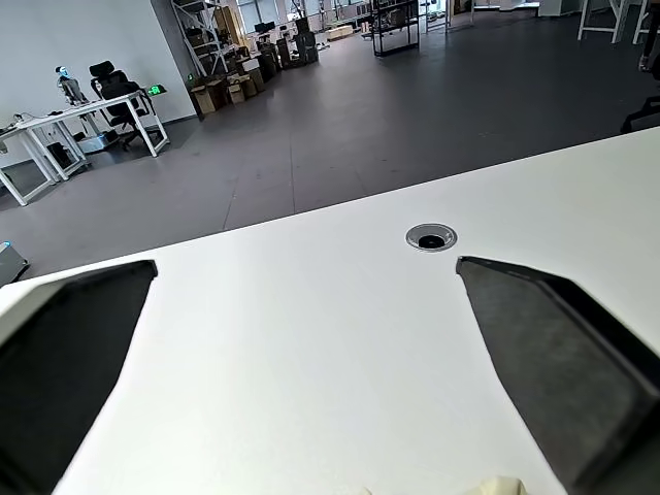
Q1. Could you figure out which of the spot at pixel (29, 300) and the spot at pixel (241, 394) is farther away?
A1. spot at pixel (241, 394)

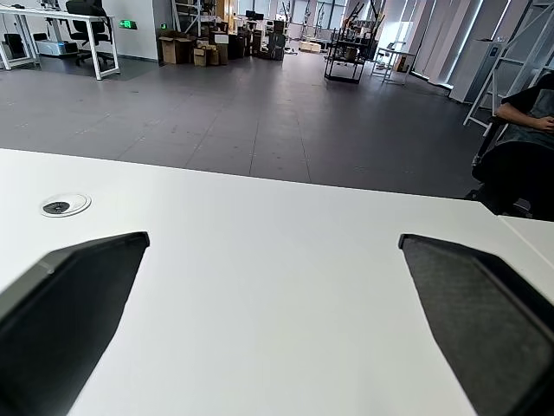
Q2. Could you figure out which of the spot at pixel (160, 369) and the spot at pixel (363, 206) is farther away?
A2. spot at pixel (363, 206)

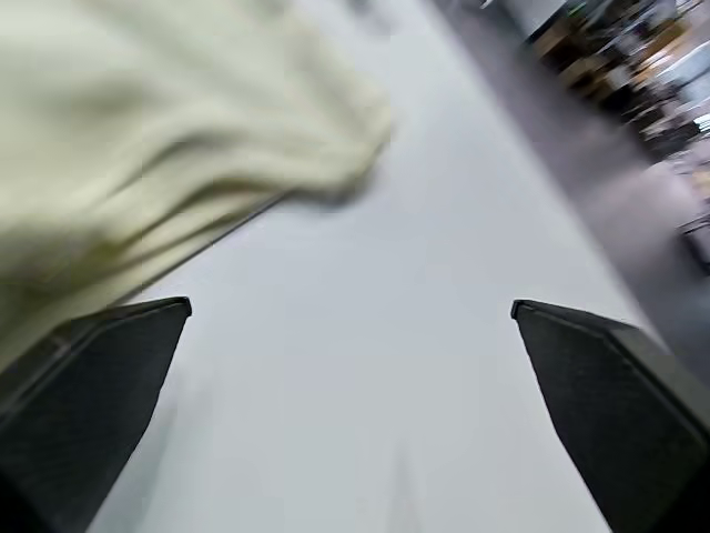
Q3. Could you figure out which of the spot at pixel (189, 274) and the spot at pixel (397, 342) is farther away?
A3. spot at pixel (397, 342)

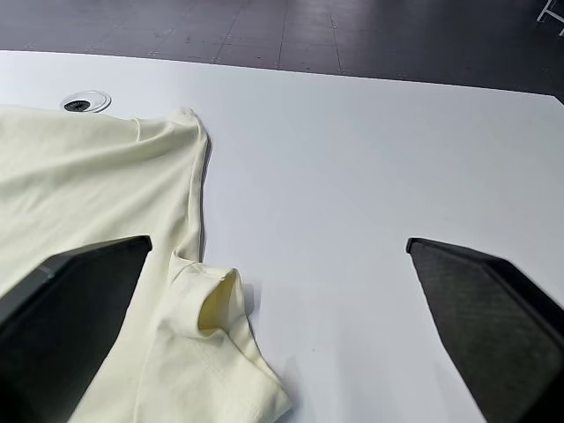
Q4. Could you figure out which of the spot at pixel (373, 382) and the spot at pixel (169, 266) is farther away?
A4. spot at pixel (169, 266)

